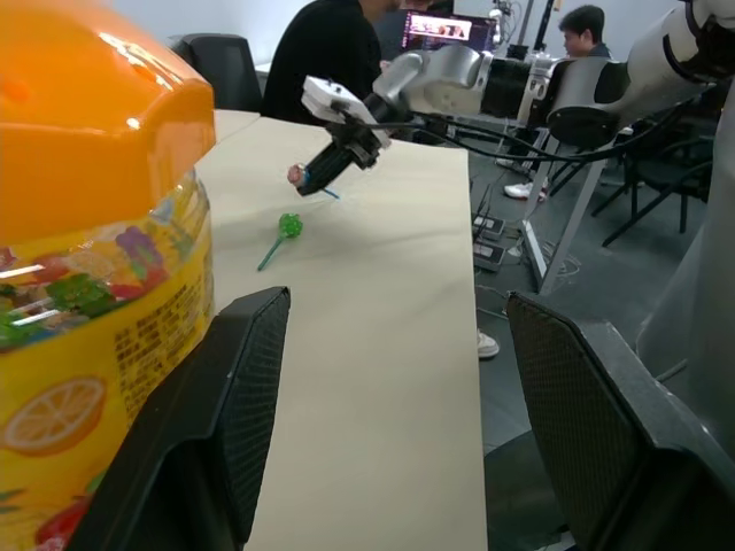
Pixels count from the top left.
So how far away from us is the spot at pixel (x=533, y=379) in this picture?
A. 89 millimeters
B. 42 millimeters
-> A. 89 millimeters
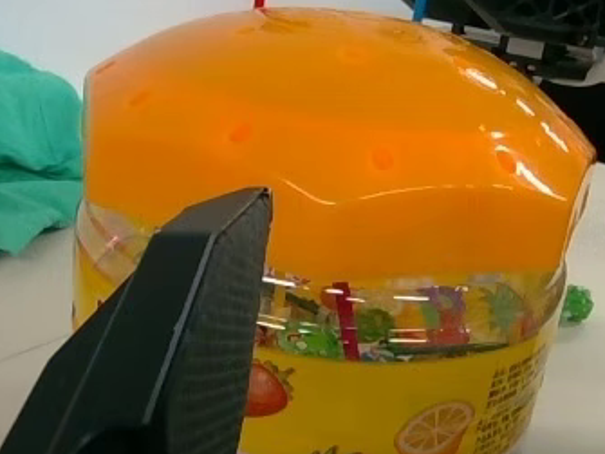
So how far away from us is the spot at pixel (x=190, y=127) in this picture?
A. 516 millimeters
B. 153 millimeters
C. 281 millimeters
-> B. 153 millimeters
